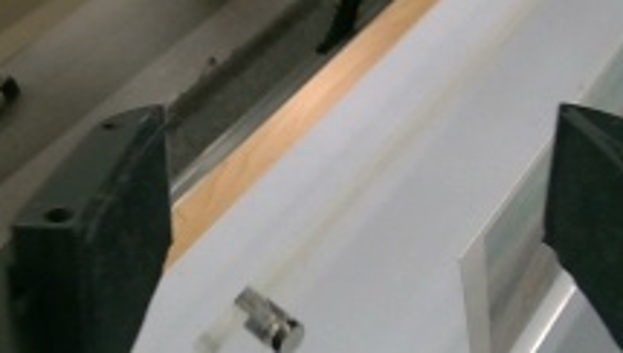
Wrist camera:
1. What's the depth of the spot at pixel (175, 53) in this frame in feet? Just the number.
5.6
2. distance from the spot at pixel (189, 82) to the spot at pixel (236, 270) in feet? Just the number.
4.1
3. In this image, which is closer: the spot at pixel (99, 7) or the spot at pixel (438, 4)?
spot at pixel (438, 4)
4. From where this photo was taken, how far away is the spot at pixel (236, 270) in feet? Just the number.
1.4
